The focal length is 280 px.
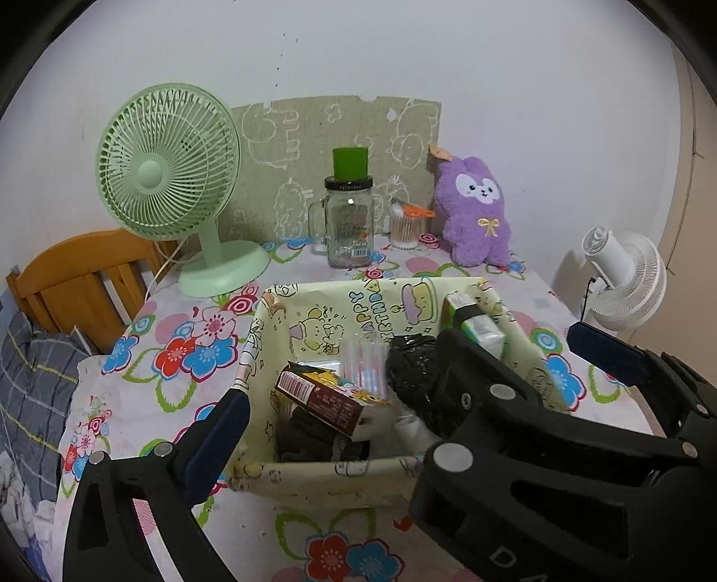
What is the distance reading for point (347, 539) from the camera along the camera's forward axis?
147 mm

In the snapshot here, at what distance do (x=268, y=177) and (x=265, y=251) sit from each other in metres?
0.144

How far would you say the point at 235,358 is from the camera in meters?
0.283

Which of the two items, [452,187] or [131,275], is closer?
[452,187]

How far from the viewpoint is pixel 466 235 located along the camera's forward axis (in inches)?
16.57

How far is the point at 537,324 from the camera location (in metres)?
0.325

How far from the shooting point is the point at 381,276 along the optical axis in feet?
1.357

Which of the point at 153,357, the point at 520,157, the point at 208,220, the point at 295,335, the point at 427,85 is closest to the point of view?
the point at 295,335

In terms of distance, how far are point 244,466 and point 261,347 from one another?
0.293ft

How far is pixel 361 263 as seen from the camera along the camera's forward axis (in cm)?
42.5

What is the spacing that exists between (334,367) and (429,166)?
0.429 m

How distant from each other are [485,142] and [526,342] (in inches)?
18.83

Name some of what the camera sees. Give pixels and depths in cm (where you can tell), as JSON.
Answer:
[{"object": "green desk fan", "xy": [174, 188], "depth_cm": 24.2}, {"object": "wooden chair", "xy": [84, 278]}, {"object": "green cap", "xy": [350, 163], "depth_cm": 34.3}, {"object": "green tissue pack", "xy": [475, 325], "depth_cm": 18.6}, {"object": "pale yellow fabric basket", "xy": [322, 470], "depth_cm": 10.5}, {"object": "cartoon tissue pack", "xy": [329, 401], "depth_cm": 15.8}]

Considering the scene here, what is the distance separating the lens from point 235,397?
9.9cm

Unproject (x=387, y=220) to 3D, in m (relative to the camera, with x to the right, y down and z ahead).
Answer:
(0.053, -0.187, 0.531)

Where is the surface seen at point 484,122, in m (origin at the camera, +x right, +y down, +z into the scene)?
(0.244, -0.380, 0.413)

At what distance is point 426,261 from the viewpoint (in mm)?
452

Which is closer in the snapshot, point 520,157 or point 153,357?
point 153,357
